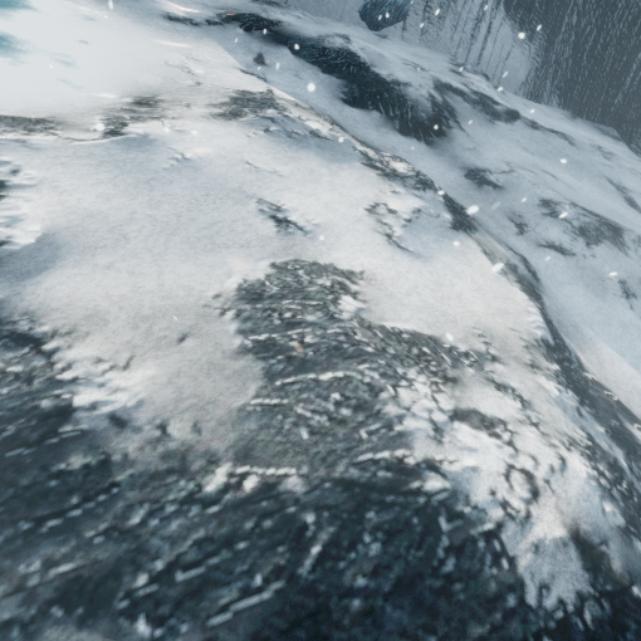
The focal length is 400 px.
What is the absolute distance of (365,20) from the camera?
39.9 ft

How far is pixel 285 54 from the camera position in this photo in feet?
23.8

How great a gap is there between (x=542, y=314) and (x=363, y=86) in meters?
5.61

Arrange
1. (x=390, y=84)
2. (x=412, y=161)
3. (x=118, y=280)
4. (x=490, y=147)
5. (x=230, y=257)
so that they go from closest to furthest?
(x=118, y=280)
(x=230, y=257)
(x=412, y=161)
(x=390, y=84)
(x=490, y=147)

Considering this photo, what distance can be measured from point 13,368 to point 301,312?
135 cm

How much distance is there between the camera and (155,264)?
8.29 ft

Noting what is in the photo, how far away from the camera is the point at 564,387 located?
7.69 feet

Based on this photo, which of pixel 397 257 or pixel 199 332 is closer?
pixel 199 332

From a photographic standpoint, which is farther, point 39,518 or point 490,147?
point 490,147

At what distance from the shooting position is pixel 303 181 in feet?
12.2

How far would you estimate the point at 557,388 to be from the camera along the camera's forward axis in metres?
2.27

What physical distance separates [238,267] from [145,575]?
1.78 m

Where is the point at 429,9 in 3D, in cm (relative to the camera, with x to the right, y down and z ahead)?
(329, -926, 1230)

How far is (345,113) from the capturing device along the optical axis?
6.42m

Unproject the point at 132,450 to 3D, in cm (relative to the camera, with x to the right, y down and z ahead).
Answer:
(-73, 51, 160)

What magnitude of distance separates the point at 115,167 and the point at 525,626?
12.0 feet

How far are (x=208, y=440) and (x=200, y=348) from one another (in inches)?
21.0

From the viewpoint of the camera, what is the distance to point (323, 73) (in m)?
7.08

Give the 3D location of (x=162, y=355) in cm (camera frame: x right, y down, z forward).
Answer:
(-76, 17, 199)

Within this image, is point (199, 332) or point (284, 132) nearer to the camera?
point (199, 332)

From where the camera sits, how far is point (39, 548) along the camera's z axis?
1.37 meters

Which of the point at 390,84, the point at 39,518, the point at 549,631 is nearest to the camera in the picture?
the point at 549,631

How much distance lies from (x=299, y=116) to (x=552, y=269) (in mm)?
3468
